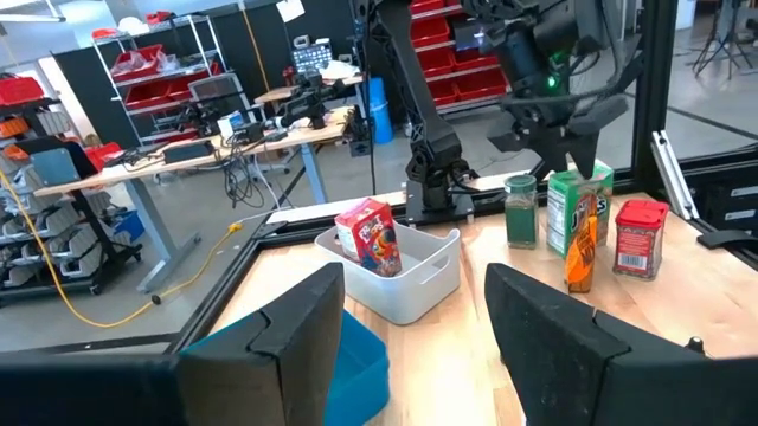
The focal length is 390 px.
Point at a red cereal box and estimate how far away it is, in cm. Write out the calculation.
Position in the image: (364, 223)
Endpoints: (341, 245), (394, 234)
Apparent size = √((394 − 341)² + (245 − 234)²) = 54 px
True size ≈ 7.8 cm
Distance from the camera = focal length × true size / apparent size = 390 × 7.8 / 54 = 56.3 cm
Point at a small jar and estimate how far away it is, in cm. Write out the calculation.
Position in the image: (522, 228)
Endpoints: (519, 175), (522, 247)
Apparent size = √((522 − 519)² + (247 − 175)²) = 72 px
True size ≈ 11.2 cm
Distance from the camera = focal length × true size / apparent size = 390 × 11.2 / 72 = 60.7 cm
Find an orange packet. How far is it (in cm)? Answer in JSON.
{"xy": [580, 256], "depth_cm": 45.7}
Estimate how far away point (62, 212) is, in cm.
243.8
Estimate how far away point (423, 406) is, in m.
0.39
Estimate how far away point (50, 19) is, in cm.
416.7
